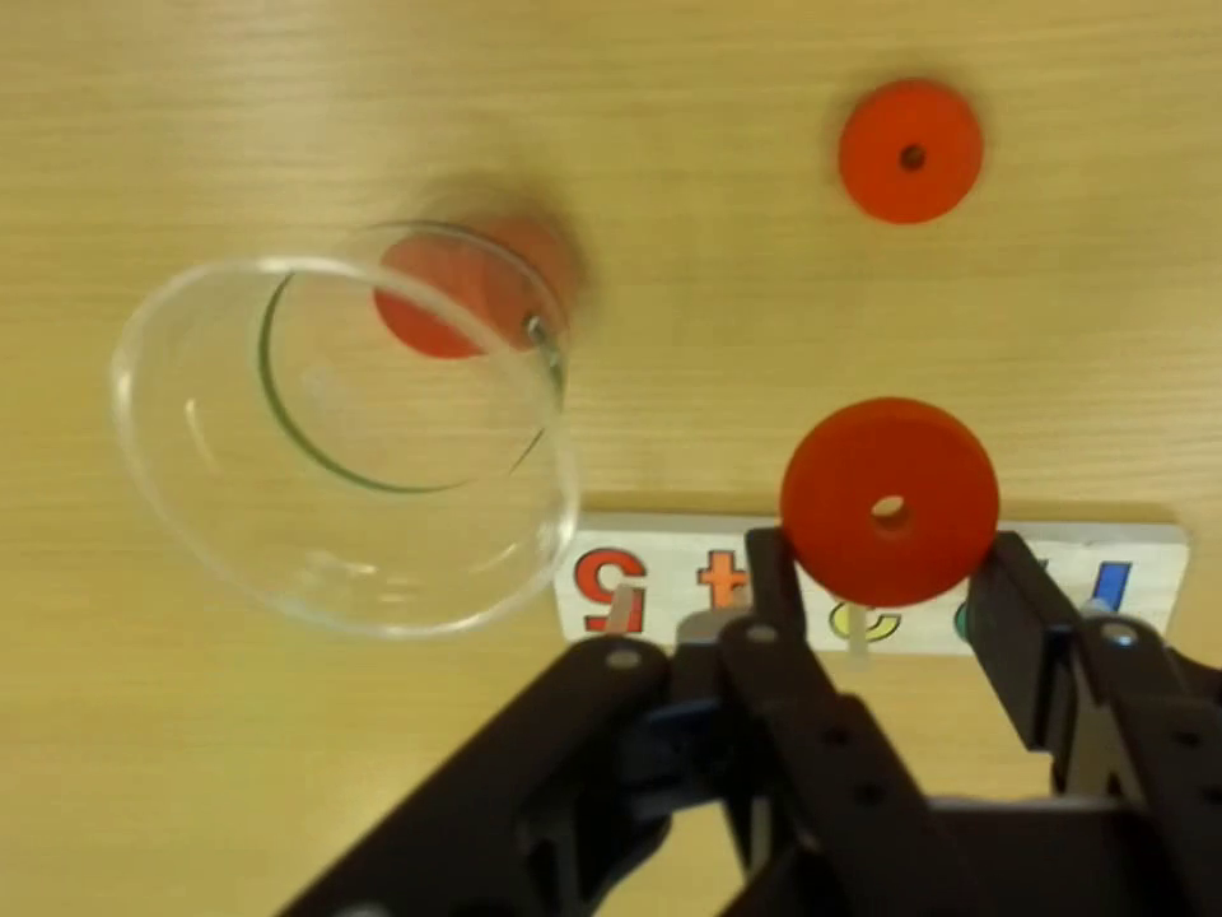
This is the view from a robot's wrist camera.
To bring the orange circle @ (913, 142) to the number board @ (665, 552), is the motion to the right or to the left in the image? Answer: left
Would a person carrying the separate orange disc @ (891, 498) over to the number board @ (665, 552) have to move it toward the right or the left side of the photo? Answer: left
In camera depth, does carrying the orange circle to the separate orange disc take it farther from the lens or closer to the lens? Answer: closer
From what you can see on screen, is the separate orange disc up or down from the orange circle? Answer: down
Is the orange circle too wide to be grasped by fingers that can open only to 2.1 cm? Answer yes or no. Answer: yes
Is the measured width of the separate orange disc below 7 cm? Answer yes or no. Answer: yes
